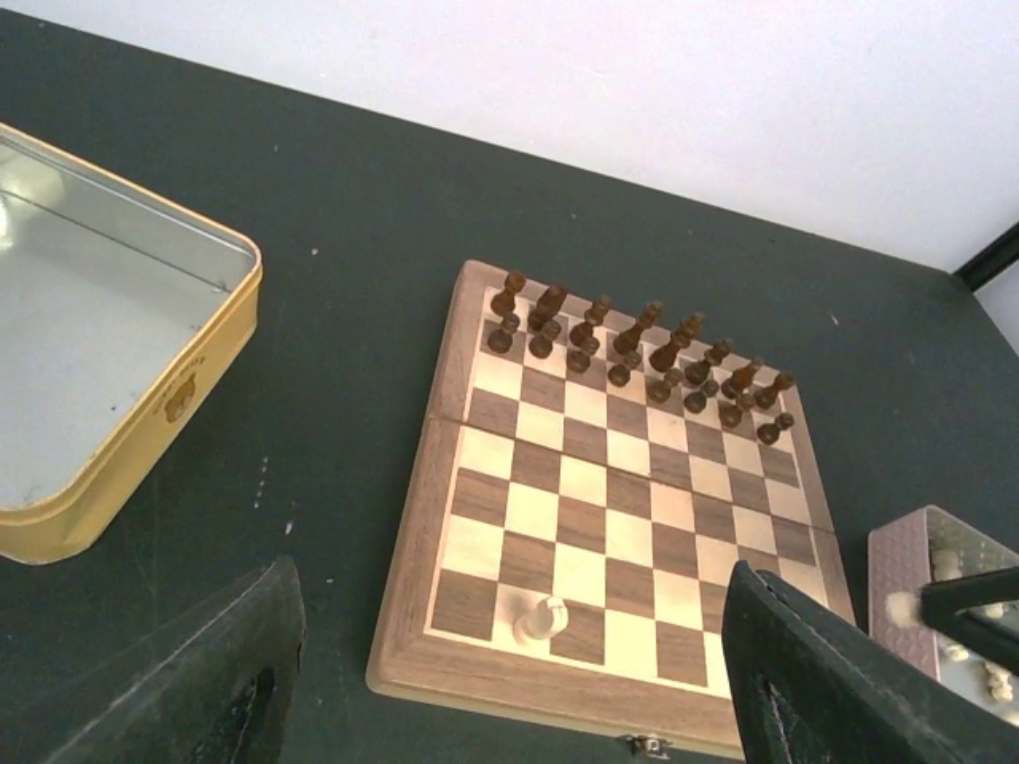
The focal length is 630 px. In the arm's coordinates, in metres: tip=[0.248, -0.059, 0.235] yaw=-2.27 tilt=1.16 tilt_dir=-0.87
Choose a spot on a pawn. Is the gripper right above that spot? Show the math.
Pawn: pixel (621, 373)
Going straight down, the gripper lands: below the image
Offset right in the image ≈ 0.148 m
Offset up in the image ≈ 0.242 m
Image right, in the arm's axes = (cos(yaw), sin(yaw)) = (cos(-2.27), sin(-2.27)) = (-0.644, -0.765)
Image up, in the arm's axes = (-sin(yaw), cos(yaw)) = (0.765, -0.644)
Move = offset right · image right + offset up · image up = 0.148 · (-0.644, -0.765) + 0.242 · (0.765, -0.644) = (0.090, -0.269) m
Target = tip + move = (0.248, -0.059) + (0.090, -0.269) = (0.338, -0.328) m
Distance to move = √(0.090² + (-0.269)²) = 0.284 m
Lined up (within 0.02 m)? 0.284 ≥ 0.02, so no
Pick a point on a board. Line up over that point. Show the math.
Board: pixel (607, 500)
Going straight down, the gripper lands: below the image
Offset right in the image ≈ 0.136 m
Offset up in the image ≈ 0.149 m
Image right, in the arm's axes = (cos(yaw), sin(yaw)) = (cos(-2.27), sin(-2.27)) = (-0.644, -0.765)
Image up, in the arm's axes = (-sin(yaw), cos(yaw)) = (0.765, -0.644)
Move = offset right · image right + offset up · image up = 0.136 · (-0.644, -0.765) + 0.149 · (0.765, -0.644) = (0.026, -0.200) m
Target = tip + move = (0.248, -0.059) + (0.026, -0.200) = (0.274, -0.259) m
Distance to move = √(0.026² + (-0.200)²) = 0.202 m
Lined up to begin with (within 0.02 m)? 0.202 ≥ 0.02, so no
